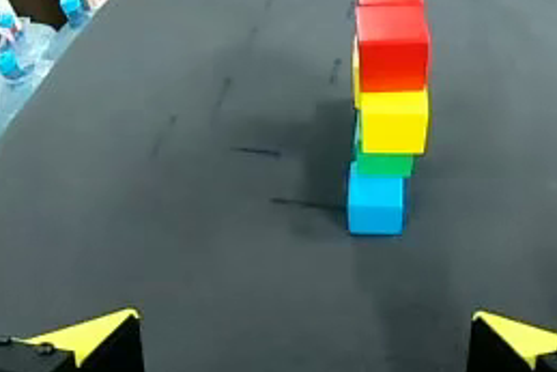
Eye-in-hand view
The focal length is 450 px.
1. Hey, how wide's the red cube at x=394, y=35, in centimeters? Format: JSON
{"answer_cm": 3.0}
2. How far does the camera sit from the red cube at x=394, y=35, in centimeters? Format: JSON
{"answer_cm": 18.9}
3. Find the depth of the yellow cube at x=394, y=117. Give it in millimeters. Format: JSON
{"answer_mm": 203}
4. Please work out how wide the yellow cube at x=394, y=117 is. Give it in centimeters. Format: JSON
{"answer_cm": 3.0}
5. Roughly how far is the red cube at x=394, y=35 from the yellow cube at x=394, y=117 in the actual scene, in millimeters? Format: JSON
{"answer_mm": 37}
